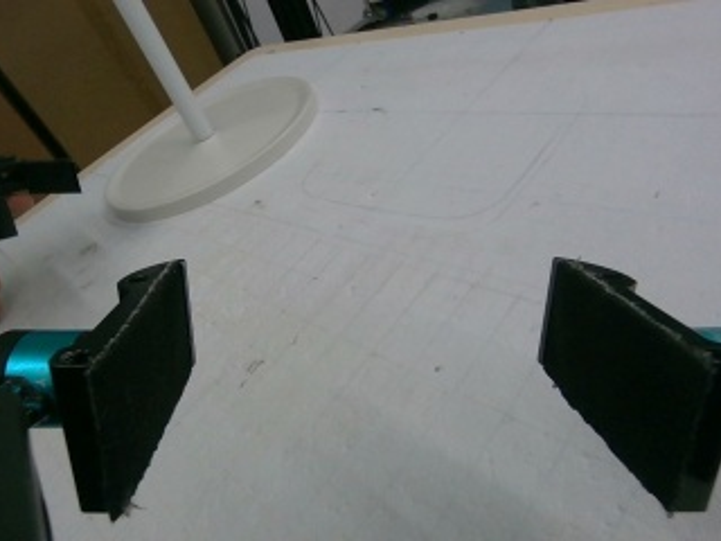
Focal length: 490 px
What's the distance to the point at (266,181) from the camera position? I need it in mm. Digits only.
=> 352
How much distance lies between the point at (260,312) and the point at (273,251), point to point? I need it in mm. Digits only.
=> 48
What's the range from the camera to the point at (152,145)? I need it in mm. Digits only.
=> 476
